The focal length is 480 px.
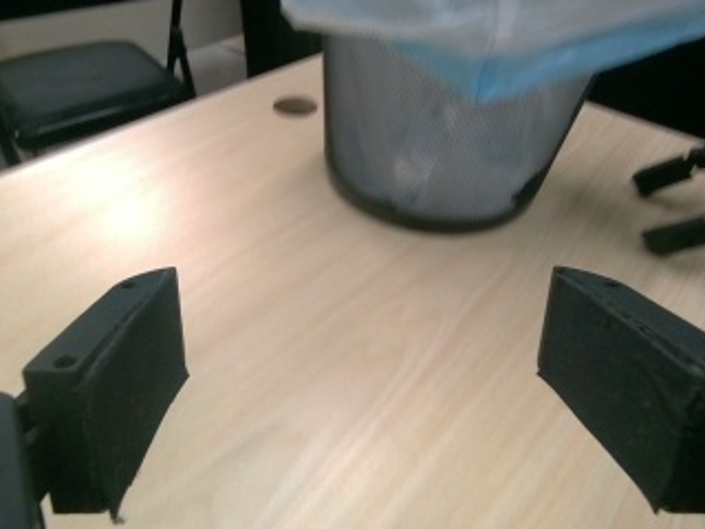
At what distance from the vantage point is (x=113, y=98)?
100.8 centimetres

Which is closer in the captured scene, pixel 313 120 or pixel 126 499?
pixel 126 499

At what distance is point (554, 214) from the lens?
0.408 meters

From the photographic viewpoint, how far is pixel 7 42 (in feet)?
4.630

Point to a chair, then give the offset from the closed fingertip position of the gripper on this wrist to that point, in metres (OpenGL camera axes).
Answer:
[69, 89], offset (-0.631, 0.398, -0.898)

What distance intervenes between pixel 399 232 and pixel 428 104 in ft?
0.336

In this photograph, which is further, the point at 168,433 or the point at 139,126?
the point at 139,126

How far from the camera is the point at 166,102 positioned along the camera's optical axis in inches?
42.21

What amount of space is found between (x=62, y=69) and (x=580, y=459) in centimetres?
128.8

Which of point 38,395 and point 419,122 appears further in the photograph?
point 419,122

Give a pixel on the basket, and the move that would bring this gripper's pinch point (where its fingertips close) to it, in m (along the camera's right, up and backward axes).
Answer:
(448, 166), offset (0.065, 0.076, -0.225)

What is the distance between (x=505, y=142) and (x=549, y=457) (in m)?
0.197

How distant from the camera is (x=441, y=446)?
254 millimetres

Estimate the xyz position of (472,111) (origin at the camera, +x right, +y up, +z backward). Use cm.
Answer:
(7.5, 9.7, -30.9)

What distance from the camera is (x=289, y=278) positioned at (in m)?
0.331

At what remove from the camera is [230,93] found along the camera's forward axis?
531 millimetres

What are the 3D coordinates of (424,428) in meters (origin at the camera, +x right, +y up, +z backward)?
(0.038, -0.088, -0.260)

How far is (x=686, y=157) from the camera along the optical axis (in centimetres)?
40.6

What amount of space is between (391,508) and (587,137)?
0.431 meters
